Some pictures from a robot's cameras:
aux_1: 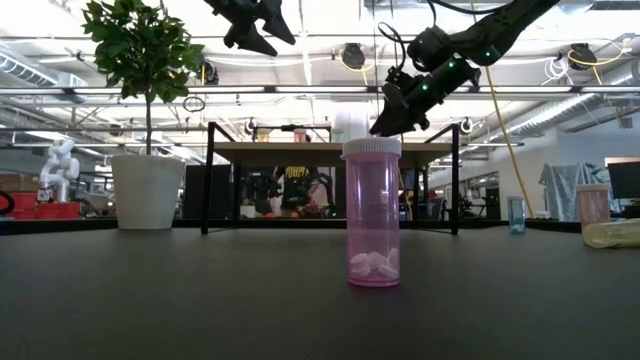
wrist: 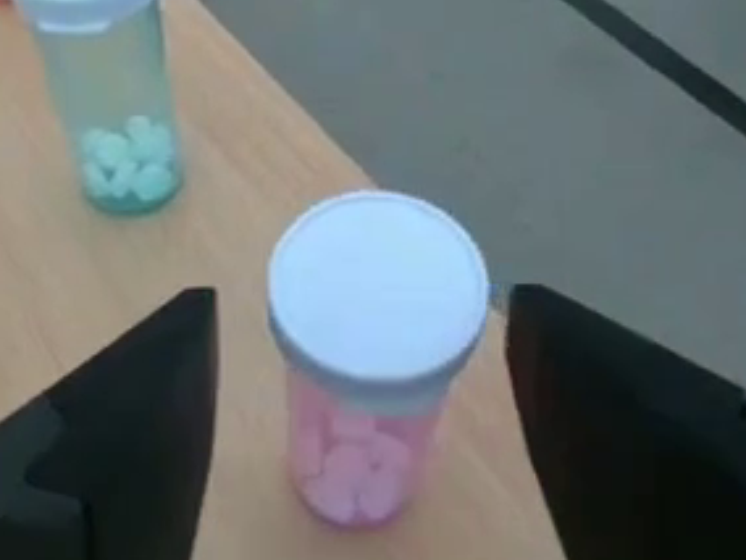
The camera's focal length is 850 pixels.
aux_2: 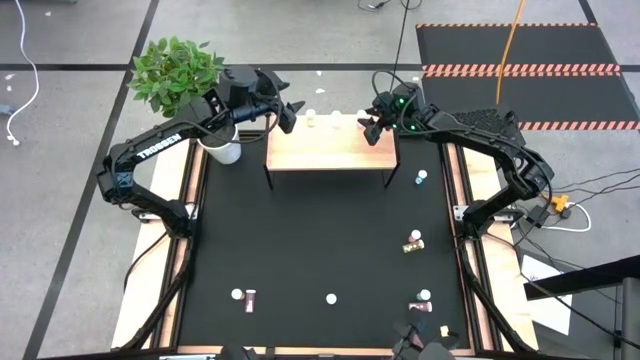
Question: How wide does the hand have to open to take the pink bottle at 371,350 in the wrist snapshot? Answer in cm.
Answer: 2.1

